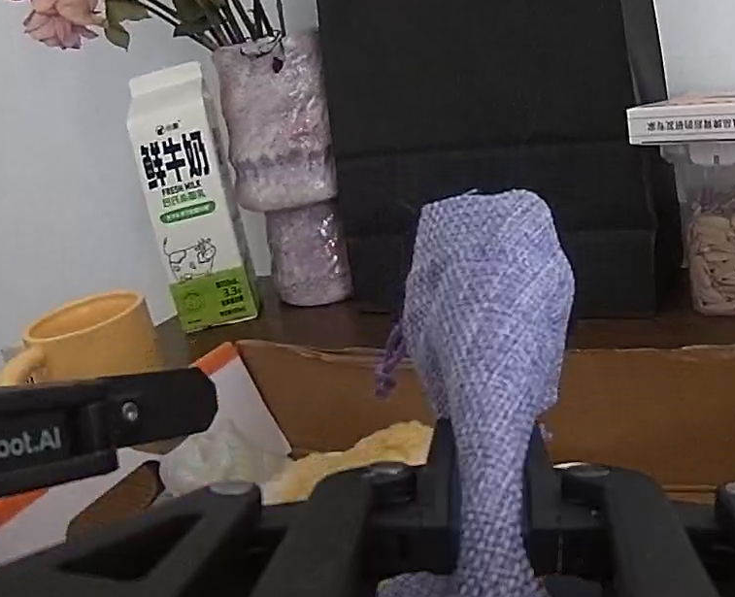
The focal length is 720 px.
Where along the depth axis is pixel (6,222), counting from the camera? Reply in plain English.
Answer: Pixel (6,222) has a depth from the camera of 44.4 in.
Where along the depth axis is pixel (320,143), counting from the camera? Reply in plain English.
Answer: Pixel (320,143) has a depth from the camera of 23.4 in.
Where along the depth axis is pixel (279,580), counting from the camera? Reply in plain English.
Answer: Pixel (279,580) has a depth from the camera of 2.7 in.
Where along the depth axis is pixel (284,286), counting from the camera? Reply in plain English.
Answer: Pixel (284,286) has a depth from the camera of 26.0 in.
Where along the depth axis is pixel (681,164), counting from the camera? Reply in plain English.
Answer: Pixel (681,164) has a depth from the camera of 16.8 in.
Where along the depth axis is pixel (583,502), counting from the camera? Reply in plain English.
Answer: Pixel (583,502) has a depth from the camera of 3.7 in.
